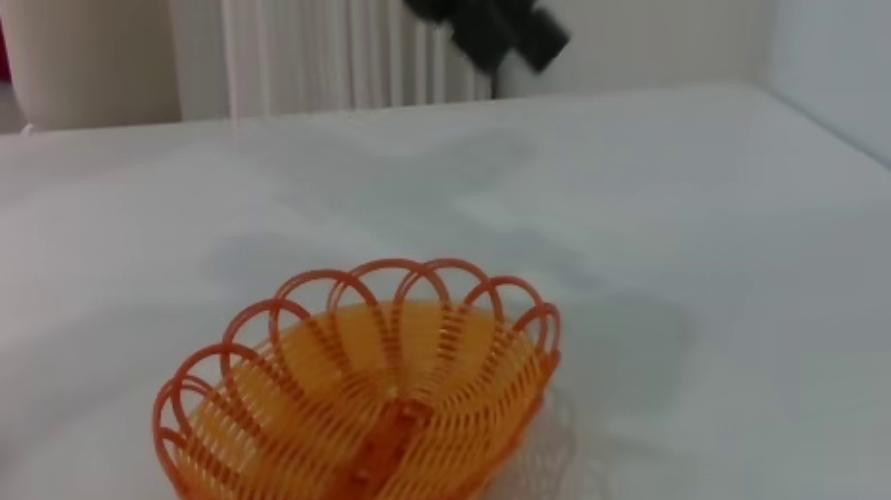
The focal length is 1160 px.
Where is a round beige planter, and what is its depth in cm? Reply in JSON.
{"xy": [85, 25], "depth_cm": 179.2}
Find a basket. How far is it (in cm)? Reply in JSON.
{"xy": [328, 443], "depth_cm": 42.7}
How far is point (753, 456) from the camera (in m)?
0.432
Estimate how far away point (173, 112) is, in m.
1.908
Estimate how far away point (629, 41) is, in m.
1.038
